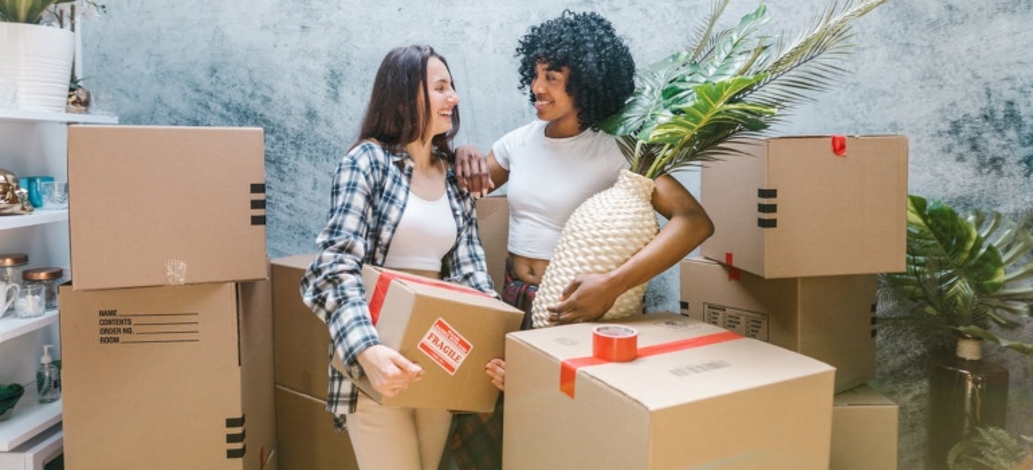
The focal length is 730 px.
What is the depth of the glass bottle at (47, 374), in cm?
209.8
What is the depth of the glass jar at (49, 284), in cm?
198.4
